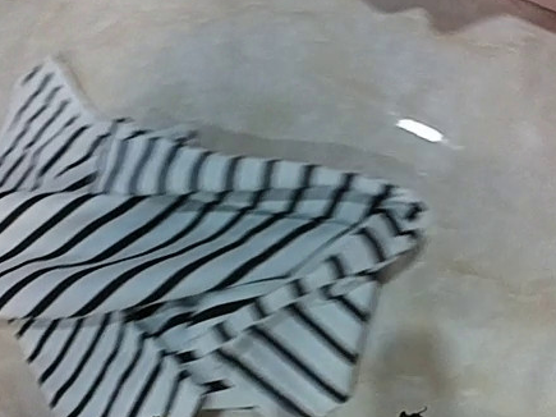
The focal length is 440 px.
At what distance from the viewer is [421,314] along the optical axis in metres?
0.211

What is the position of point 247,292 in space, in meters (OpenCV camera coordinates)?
(-0.016, 0.043, 0.223)

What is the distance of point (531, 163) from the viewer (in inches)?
8.20

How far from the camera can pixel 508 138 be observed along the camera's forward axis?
0.703 ft

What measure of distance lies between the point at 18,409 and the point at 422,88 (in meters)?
0.358

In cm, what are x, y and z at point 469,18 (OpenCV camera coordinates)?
(11.7, -11.6, 23.1)

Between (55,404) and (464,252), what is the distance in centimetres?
28.1

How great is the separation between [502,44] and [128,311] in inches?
10.80

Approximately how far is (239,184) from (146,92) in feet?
0.360

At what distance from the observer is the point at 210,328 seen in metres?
0.223

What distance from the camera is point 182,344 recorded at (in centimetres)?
22.8

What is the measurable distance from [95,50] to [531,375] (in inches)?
14.32

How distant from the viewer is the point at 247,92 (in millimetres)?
261

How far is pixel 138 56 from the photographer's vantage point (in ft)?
0.954

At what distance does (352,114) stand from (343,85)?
0.020 m

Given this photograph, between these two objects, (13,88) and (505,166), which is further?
(13,88)

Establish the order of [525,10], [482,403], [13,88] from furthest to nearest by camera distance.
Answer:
[13,88] > [525,10] > [482,403]

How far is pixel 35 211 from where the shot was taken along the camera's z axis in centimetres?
23.7

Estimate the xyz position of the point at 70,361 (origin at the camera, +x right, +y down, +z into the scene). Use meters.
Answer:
(-0.140, 0.103, 0.261)

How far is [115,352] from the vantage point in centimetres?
24.8

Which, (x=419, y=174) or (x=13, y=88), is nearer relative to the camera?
(x=419, y=174)

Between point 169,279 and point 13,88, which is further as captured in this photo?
point 13,88

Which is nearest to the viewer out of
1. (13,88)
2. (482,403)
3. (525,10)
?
(482,403)
